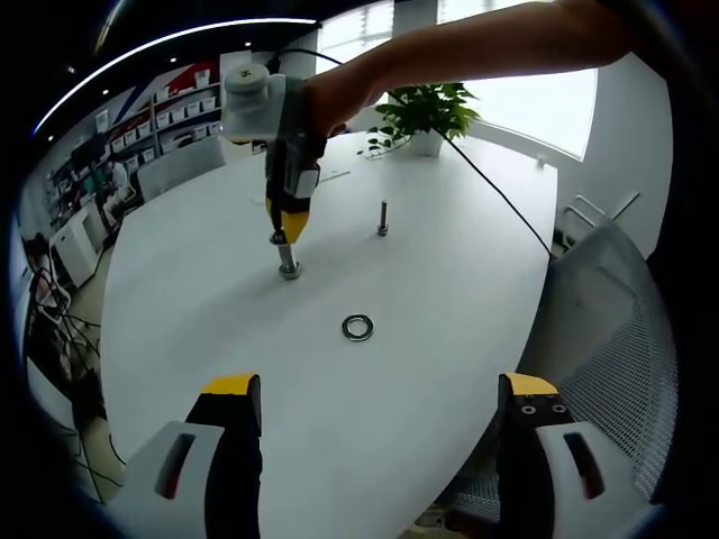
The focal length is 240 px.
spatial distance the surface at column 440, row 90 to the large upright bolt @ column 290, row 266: 0.868 metres
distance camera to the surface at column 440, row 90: 0.676 metres
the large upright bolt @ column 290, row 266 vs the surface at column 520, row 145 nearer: the large upright bolt @ column 290, row 266
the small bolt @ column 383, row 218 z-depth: 0.376 metres
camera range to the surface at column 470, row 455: 0.150 metres
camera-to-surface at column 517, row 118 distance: 1.603 metres
